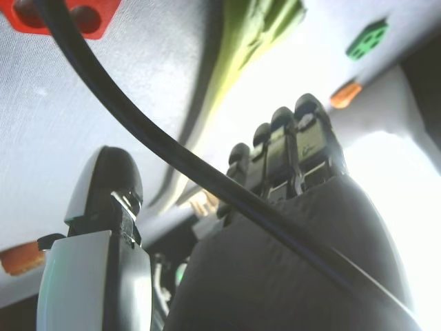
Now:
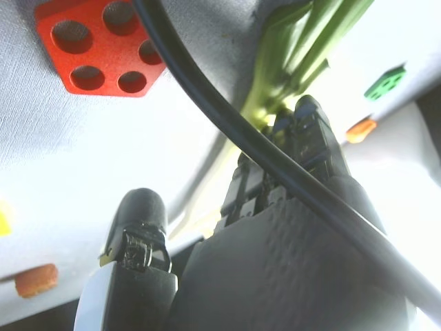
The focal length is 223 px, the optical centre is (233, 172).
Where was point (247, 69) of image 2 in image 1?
[215, 11]
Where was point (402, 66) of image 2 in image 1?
[384, 20]
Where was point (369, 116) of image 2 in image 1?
[354, 80]
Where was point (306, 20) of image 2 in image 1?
out of view
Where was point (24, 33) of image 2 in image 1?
out of view
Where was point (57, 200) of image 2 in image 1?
[29, 167]
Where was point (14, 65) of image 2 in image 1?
out of view
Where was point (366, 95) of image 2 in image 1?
[347, 53]
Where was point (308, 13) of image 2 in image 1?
out of view
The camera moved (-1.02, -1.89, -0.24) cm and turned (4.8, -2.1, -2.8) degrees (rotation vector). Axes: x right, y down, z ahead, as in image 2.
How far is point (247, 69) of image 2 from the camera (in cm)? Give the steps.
Same point in image 1: (215, 11)
Lens distortion: small
Corrected for the turn = (215, 11) rotated by (-4.8, 2.1, 2.8) degrees = (231, 38)
Shift in y = 38 - 69 = -31 px
Pixels from centre = 38 - 172 = -134 px
Depth = (focal length * move down - pixels from centre * move ahead) / shift = (223 * (-1.89) - (-134) * (-0.24)) / (-31) = (-421.47 - 32.16) / (-31) = -453.63 / (-31) = 14.6 cm
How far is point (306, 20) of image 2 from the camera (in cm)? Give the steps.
Same point in image 1: out of view, so can't triangulate
Estimated depth ~ 10.8 cm
